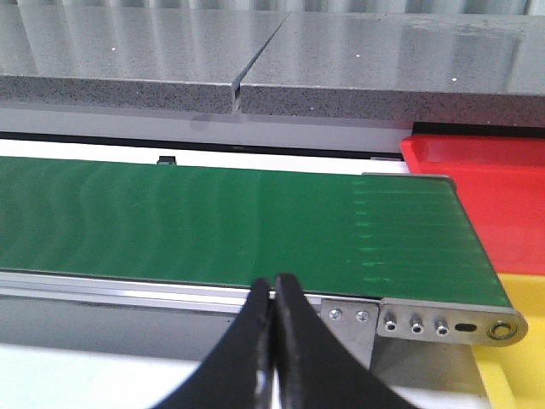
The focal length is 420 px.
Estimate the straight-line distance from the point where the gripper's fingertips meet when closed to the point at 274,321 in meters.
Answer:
0.025

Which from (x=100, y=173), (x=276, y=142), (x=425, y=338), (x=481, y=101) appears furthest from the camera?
(x=276, y=142)

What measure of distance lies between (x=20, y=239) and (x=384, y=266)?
24.9cm

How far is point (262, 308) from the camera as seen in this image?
0.094 metres

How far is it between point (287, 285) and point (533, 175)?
51.0cm

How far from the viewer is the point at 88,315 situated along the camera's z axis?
282 mm

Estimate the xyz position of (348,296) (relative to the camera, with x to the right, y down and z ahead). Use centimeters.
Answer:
(4.7, 6.0, 24.8)

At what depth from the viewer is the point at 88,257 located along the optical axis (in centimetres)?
27.8

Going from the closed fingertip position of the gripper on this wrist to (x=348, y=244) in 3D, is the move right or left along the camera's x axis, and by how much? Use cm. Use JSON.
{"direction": "right", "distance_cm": 5.1}

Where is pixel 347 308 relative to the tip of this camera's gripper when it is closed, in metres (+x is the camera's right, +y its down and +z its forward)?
(0.043, 0.035, 0.132)

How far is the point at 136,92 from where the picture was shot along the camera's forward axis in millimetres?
535

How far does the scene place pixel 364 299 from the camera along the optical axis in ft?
0.807

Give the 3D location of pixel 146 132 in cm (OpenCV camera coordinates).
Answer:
(-17.1, -8.6, 58.2)

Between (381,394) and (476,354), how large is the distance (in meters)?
0.238

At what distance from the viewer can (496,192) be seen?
47.8 centimetres

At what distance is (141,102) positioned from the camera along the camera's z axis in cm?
54.0

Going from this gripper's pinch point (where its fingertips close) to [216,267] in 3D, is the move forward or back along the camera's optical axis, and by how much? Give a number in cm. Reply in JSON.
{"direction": "forward", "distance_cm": 15.3}

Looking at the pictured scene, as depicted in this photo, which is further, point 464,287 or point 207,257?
point 207,257

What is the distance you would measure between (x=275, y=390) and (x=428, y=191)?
0.906 ft

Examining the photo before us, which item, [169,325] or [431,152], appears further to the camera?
[431,152]

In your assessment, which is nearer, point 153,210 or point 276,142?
point 153,210

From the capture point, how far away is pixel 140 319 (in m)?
0.277

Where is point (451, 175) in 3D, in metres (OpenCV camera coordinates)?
(0.220, -0.024, 0.509)

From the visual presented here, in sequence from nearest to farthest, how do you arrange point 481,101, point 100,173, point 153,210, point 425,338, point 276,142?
point 425,338
point 153,210
point 100,173
point 481,101
point 276,142

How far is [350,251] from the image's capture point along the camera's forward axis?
0.282 meters

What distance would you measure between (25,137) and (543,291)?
0.650 metres

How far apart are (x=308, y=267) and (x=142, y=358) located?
13.6 centimetres
